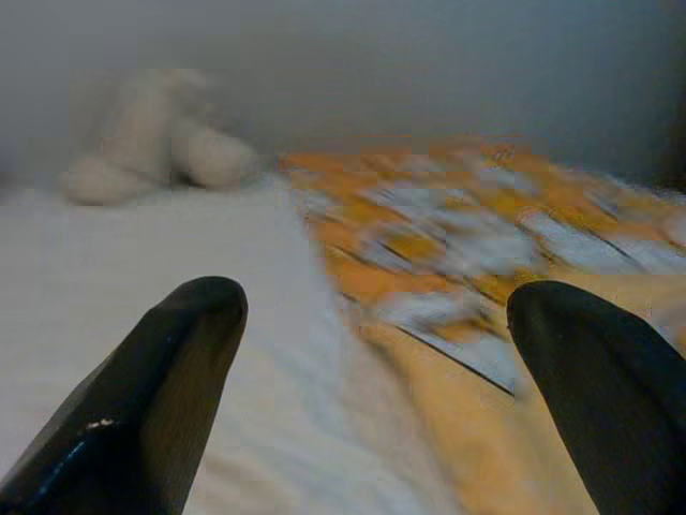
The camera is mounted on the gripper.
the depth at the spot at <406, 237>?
77.3 cm
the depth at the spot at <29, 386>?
47.6 cm
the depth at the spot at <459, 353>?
47.3 cm
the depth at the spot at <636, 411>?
6.4 cm
